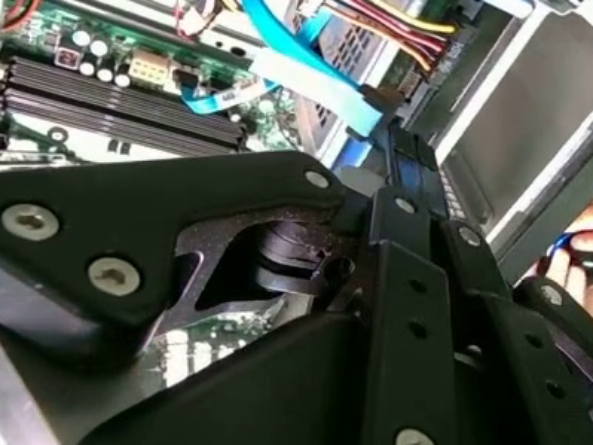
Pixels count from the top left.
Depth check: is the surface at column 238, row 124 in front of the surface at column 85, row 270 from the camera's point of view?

No.

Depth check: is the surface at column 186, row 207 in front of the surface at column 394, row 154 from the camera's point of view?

Yes.

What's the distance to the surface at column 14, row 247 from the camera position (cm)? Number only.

7.2

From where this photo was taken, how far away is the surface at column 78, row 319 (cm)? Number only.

7.0

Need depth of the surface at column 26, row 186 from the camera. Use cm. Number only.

8.0

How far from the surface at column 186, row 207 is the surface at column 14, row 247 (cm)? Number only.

2.6

